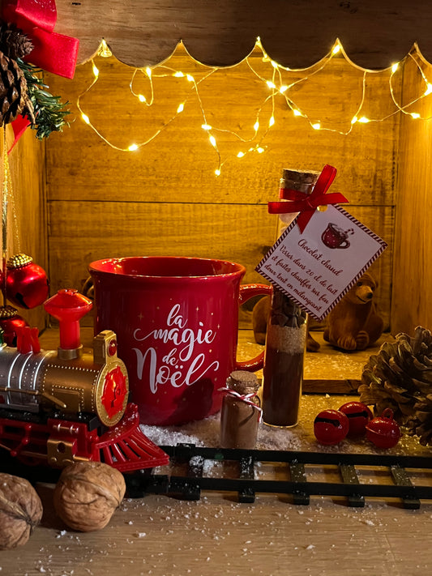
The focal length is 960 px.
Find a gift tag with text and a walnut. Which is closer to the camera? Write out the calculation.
Gift tag with text: pixel (321, 259), depth ~ 55.7 cm
Walnut: pixel (88, 495), depth ~ 46.1 cm
Depths: 46.1 < 55.7
Closer: walnut
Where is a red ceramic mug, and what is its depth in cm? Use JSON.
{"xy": [173, 329], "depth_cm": 55.3}
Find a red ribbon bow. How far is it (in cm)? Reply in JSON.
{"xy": [309, 199], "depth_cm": 55.2}
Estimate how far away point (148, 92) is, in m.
0.753
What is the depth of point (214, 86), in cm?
75.2
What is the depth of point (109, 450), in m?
0.505
